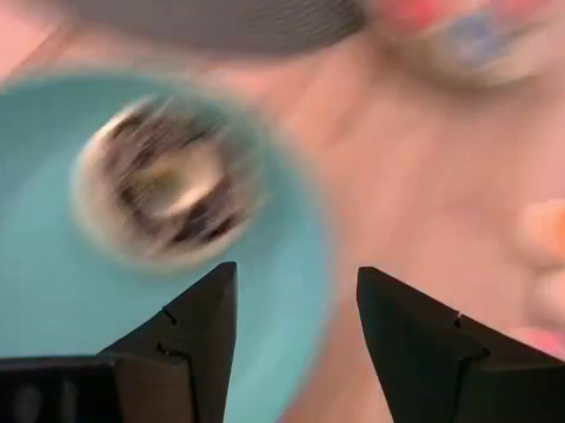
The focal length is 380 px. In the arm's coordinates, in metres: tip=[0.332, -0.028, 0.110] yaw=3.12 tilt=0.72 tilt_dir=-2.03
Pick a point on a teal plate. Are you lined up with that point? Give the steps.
Teal plate: pixel (7, 289)
Where the gripper would land, going straight down: (231, 301)
Gap right in the image ≈ -0.094 m
Gap up in the image ≈ 0.002 m
Image right, in the arm's axes = (cos(yaw), sin(yaw)) = (cos(3.12), sin(3.12)) = (-1.000, 0.022)
Image up, in the arm's axes = (-sin(yaw), cos(yaw)) = (-0.022, -1.000)
Move = gap right × image right + gap up × image up = -0.094 × (-1.000, 0.022) + 0.002 × (-0.022, -1.000) = (0.094, -0.004) m
Target = tip + move = (0.332, -0.028) + (0.094, -0.004) = (0.426, -0.032) m
Distance to move = √(0.094² + (-0.004)²) = 0.094 m
Lined up (within 0.02 m)? 0.094 ≥ 0.02, so no
